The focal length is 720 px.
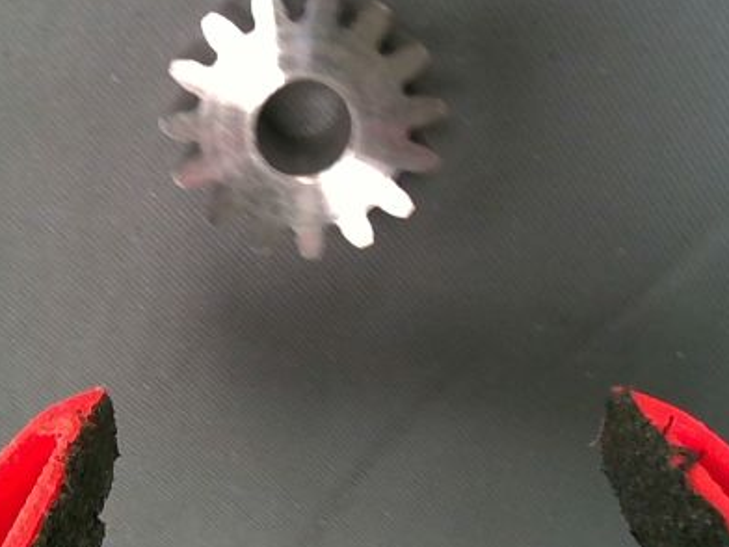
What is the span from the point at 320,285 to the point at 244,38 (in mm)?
56

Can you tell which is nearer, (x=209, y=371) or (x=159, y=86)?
(x=159, y=86)

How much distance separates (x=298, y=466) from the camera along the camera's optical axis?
6.26 inches

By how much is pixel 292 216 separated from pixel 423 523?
0.302 ft

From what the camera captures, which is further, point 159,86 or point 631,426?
point 159,86

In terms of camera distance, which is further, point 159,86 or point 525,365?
point 525,365

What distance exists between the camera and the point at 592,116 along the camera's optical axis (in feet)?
0.44

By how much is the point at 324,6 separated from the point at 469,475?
11.0 centimetres

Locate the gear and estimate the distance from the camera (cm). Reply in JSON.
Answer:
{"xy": [302, 121], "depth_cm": 12.7}

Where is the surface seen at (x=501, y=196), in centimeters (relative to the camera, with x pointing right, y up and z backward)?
(2.5, 1.5, -13.7)

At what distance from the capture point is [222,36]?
9.8cm

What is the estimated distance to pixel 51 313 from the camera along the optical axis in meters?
0.14

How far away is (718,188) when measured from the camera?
142 millimetres

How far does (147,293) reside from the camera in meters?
0.14

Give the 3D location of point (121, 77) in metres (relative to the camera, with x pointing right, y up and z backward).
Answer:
(-0.042, 0.034, -0.120)

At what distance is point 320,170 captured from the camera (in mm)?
109

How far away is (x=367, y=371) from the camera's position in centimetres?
15.0

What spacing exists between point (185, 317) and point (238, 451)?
34 mm
